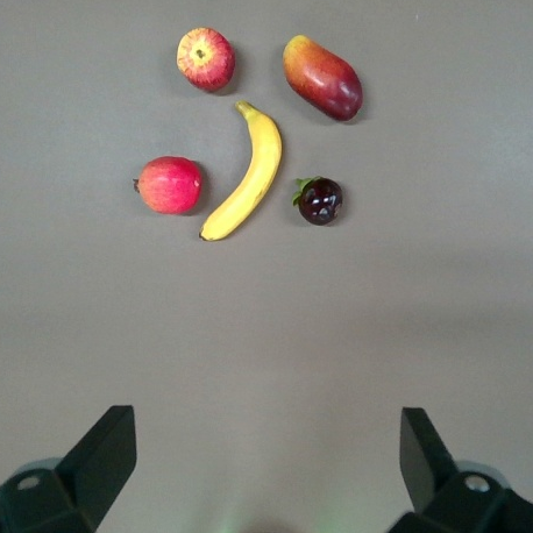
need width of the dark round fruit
2.1 in
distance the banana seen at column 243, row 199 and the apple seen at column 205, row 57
7.0 in
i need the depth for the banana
23.2 in
